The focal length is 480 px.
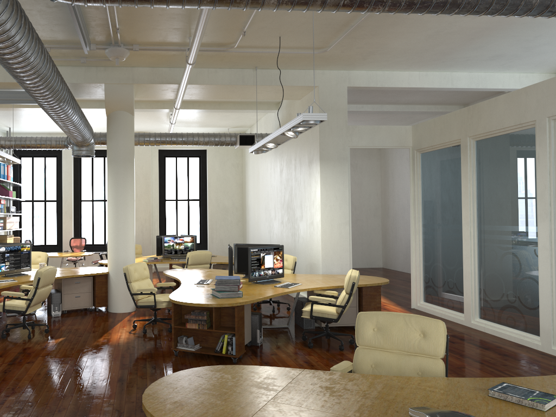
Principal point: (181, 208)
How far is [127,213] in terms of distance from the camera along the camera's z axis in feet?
29.2

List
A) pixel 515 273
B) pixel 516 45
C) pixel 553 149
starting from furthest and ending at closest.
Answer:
1. pixel 516 45
2. pixel 515 273
3. pixel 553 149

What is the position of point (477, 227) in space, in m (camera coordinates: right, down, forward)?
(4.53, 0.29, 7.38)

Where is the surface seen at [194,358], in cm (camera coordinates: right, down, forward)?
(15, 185, 594)

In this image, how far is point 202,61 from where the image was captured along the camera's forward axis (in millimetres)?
8330

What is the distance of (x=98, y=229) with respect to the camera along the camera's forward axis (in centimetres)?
2201

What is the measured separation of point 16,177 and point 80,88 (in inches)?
293

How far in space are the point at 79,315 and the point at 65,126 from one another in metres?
3.35

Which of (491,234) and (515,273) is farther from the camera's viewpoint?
(491,234)

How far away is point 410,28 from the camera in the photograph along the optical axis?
22.8ft

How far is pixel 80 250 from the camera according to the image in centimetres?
1458

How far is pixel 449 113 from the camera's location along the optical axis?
791cm

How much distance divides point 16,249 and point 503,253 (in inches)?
301

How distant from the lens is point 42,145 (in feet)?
39.0

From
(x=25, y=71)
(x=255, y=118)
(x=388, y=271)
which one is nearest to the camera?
(x=25, y=71)

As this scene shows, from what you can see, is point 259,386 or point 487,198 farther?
point 487,198

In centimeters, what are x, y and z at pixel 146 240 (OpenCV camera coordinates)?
(-112, 102, 1524)

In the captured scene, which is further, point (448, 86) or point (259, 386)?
point (448, 86)

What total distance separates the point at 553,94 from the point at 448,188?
2.42 m

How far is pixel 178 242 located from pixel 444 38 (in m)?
6.81

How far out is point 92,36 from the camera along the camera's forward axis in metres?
7.14

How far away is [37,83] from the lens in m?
5.71

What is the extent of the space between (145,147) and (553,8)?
12147 millimetres
